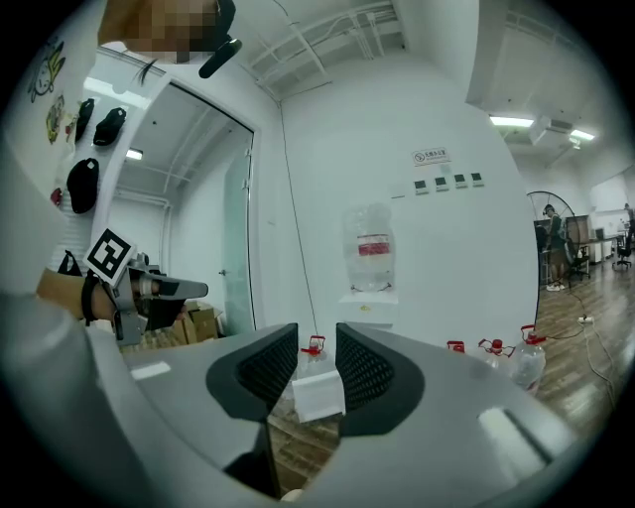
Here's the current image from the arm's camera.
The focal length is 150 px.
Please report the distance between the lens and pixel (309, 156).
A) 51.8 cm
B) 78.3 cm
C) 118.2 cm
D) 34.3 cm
C
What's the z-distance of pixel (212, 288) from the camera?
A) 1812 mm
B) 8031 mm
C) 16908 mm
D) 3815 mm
A
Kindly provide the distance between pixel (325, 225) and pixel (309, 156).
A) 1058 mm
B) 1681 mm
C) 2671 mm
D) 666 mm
D
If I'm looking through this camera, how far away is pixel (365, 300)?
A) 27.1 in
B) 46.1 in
A
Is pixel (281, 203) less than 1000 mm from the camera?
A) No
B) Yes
A
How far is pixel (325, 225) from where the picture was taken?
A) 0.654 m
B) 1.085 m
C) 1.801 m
B
